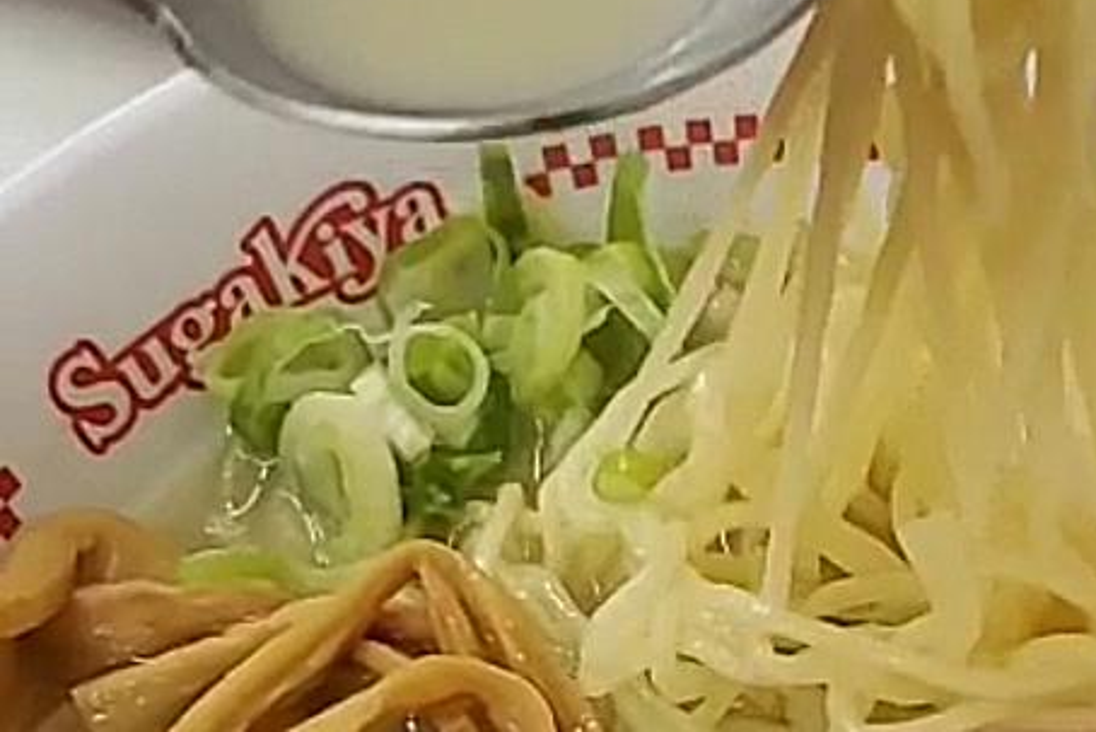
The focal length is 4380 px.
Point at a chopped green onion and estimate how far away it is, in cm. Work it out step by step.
Location: (344, 474)
Opposite edges: (315, 394), (370, 554)
Apparent span = √((370 − 315)² + (554 − 394)²) = 169 px
True span ≈ 1.8 cm
Distance = focal length × true span ÷ apparent span = 4380 × 1.8 ÷ 169 = 46.7 cm
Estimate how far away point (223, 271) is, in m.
0.463
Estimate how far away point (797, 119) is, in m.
0.406
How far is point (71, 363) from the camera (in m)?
0.453
